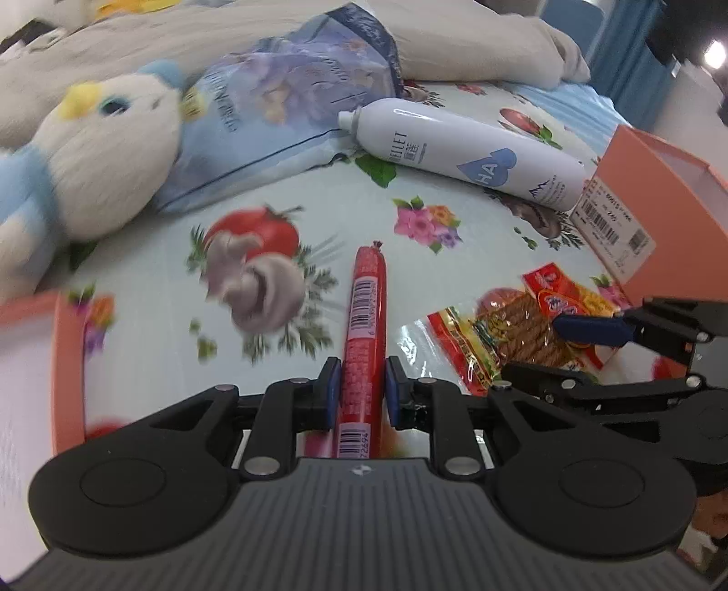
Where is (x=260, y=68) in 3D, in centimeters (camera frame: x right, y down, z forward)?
(-8.5, -18.0, 23.2)

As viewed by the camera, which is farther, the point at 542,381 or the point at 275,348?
the point at 275,348

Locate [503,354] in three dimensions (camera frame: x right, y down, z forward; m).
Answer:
(0.085, 0.042, 0.192)

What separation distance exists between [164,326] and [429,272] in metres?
0.170

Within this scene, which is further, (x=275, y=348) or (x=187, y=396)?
(x=275, y=348)

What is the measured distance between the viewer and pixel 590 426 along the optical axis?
0.209ft

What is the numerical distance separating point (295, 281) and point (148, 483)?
16.3 centimetres

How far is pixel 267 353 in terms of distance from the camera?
0.572 ft

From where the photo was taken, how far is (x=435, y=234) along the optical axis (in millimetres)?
245

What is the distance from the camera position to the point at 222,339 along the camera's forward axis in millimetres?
175

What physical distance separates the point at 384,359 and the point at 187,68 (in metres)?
0.336

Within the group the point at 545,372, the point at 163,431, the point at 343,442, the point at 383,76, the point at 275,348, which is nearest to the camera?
the point at 163,431

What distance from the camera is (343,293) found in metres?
0.205

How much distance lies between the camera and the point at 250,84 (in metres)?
0.231

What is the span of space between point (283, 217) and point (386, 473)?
0.203 meters

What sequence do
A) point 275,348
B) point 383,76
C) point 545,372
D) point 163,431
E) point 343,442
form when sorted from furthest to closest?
point 383,76 > point 275,348 > point 545,372 > point 343,442 > point 163,431

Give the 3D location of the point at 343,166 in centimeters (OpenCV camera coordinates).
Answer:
(-1.7, -10.2, 28.0)

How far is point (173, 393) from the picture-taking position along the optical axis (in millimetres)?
151

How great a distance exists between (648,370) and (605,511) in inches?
9.62

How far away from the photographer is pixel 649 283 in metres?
0.213

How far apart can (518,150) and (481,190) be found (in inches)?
2.09

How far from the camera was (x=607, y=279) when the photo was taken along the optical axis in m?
0.250
